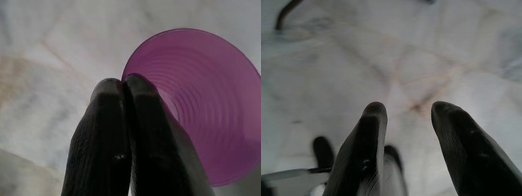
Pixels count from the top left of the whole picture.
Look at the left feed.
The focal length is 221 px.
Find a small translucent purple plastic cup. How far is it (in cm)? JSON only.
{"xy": [208, 104], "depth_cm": 14.9}
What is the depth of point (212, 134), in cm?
14.2
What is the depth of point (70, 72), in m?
0.70
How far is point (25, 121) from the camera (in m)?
0.75
